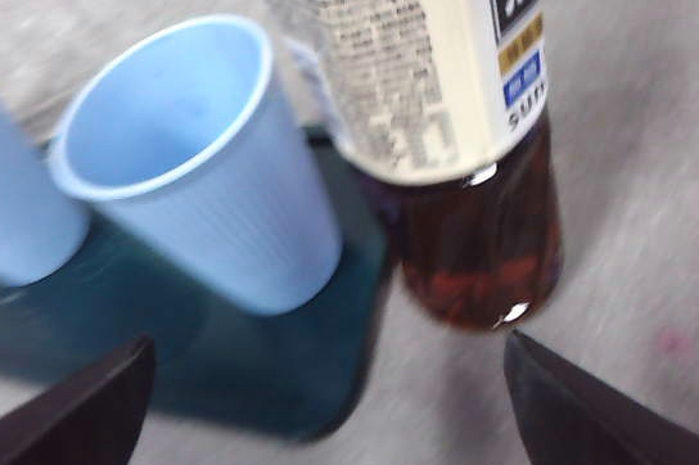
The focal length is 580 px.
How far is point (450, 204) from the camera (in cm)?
16.1
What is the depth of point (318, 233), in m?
0.24
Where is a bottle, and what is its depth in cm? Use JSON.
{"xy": [405, 8], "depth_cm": 11.4}
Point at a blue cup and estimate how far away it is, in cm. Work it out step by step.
Position in the image: (180, 140)
Endpoints: (102, 69), (336, 224)
Size in pixels = √((336 − 102)² + (224 − 69)²) = 281 px
Physical size ≈ 11.4 cm
Depth = focal length × physical size ÷ size in pixels = 580 × 11.4 ÷ 281 = 23.5 cm
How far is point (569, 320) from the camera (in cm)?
22.2
